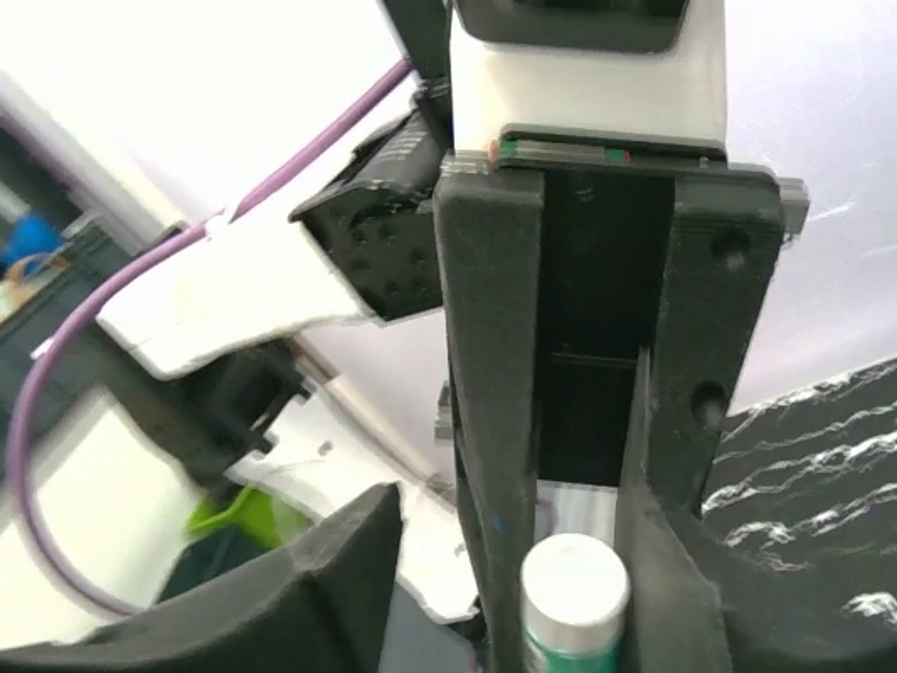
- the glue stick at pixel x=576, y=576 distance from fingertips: 0.02 metres
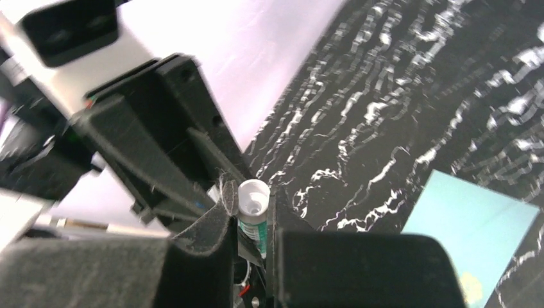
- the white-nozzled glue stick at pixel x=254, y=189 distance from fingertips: 0.02 metres
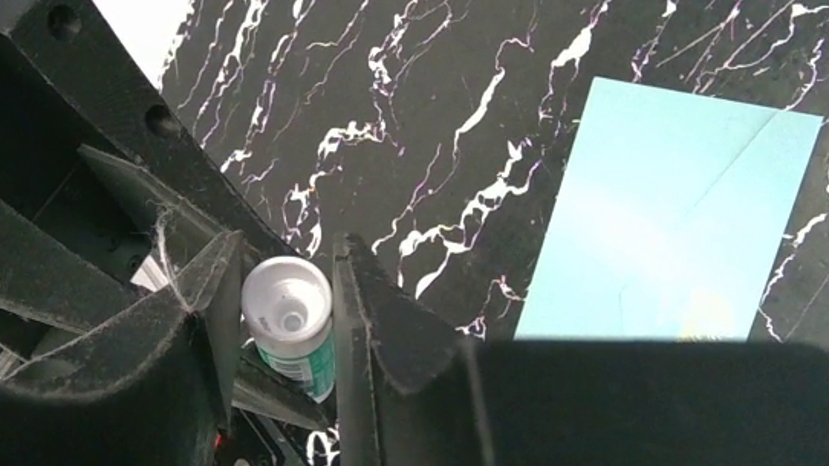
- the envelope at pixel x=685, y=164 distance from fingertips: 0.27 metres
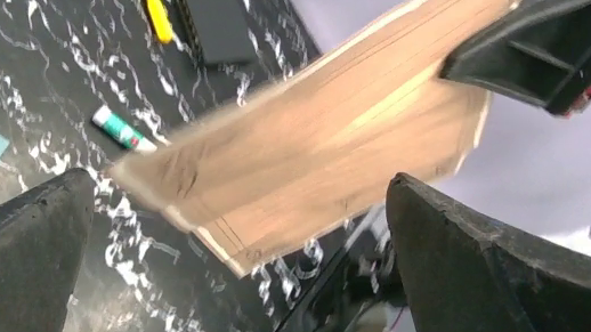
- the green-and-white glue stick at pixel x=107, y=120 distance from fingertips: 0.44 metres
